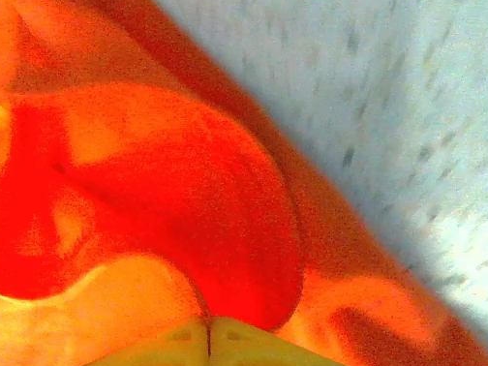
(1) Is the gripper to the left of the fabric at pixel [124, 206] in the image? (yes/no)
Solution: no
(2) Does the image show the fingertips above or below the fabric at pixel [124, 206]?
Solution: below
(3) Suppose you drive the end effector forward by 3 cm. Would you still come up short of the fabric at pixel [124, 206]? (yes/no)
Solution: yes
